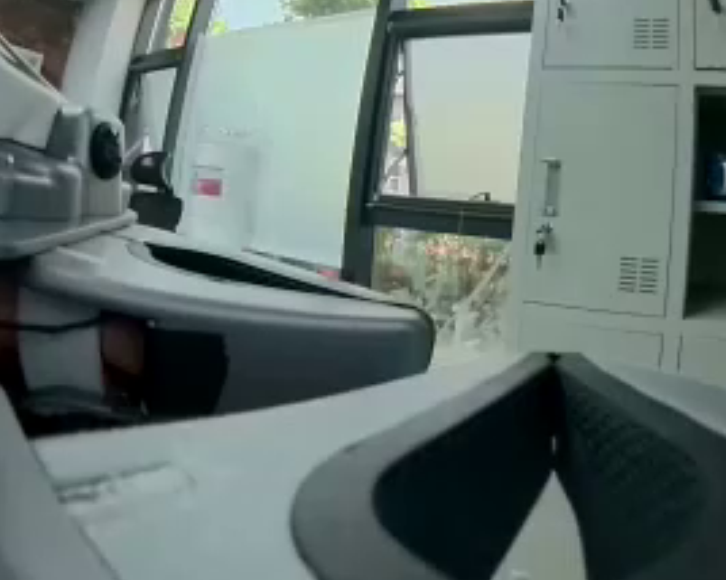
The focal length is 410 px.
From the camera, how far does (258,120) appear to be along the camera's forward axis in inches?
92.90

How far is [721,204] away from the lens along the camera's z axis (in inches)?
20.12

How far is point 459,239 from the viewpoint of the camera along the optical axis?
5.232ft

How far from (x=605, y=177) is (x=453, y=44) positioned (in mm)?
1237

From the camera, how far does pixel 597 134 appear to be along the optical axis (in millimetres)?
599

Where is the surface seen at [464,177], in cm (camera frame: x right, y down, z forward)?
(38.4, -43.6, 158.2)

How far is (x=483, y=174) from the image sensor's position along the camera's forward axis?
5.009 feet

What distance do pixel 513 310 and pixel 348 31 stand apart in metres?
1.779

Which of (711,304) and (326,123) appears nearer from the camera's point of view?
(711,304)

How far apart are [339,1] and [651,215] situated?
6.844 feet

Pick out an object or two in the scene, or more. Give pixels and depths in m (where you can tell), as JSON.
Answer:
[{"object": "tall window", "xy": [342, 104]}, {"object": "blue cup", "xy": [724, 174], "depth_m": 0.506}, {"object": "grey locker bank", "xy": [627, 104], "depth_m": 0.553}]

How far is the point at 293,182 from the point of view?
2195 millimetres

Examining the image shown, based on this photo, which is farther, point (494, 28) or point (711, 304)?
point (494, 28)

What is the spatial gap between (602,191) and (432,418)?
685 mm

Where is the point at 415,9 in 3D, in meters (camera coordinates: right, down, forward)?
(0.138, -1.187, 1.536)

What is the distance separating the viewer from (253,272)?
163mm

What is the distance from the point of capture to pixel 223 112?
258.4 cm

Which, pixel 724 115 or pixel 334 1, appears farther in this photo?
pixel 334 1
